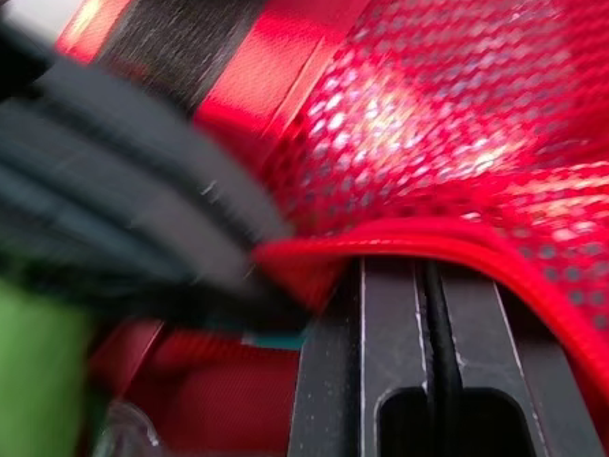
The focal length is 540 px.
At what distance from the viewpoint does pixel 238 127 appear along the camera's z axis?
115mm

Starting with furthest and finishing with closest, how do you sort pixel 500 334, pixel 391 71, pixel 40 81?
1. pixel 391 71
2. pixel 40 81
3. pixel 500 334

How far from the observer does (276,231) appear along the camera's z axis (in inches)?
3.42

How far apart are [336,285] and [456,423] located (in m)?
0.025

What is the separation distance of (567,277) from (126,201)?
0.229 feet

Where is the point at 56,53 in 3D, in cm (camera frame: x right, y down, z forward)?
(-4.2, -3.0, 9.3)

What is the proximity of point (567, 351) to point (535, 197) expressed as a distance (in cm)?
3.8

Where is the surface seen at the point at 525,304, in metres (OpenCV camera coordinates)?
(0.029, 0.010, 0.068)

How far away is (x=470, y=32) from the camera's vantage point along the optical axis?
0.402 feet

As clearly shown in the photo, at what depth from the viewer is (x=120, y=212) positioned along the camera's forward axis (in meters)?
0.077

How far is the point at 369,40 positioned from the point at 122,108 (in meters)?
0.059

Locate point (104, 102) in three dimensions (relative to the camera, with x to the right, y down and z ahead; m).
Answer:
(-0.032, -0.020, 0.089)

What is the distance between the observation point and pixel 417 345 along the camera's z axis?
2.44 inches

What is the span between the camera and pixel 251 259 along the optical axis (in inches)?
3.18

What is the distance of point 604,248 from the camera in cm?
8.9

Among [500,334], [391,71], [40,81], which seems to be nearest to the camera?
[500,334]

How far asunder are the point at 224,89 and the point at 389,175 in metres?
0.041

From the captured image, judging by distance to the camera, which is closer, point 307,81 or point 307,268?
point 307,268

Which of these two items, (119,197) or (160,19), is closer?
(119,197)

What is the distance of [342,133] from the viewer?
0.370ft

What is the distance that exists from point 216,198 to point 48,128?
2.7cm

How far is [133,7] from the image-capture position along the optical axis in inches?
4.77
